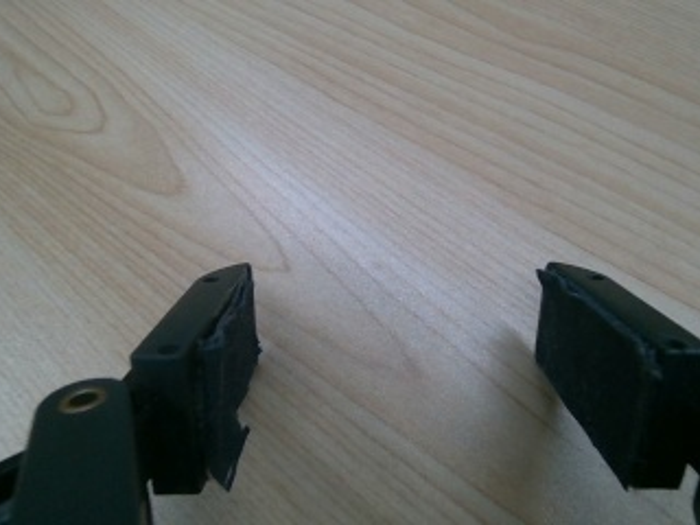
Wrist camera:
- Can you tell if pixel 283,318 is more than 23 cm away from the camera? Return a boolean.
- False
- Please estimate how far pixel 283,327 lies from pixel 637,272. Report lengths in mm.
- Approximately 89 mm.
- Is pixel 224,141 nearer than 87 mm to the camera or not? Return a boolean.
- False
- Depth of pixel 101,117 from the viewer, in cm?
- Approximately 14.5 cm.
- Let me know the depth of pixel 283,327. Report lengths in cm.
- Approximately 11.0 cm.
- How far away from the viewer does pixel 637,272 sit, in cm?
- Approximately 11.8 cm.
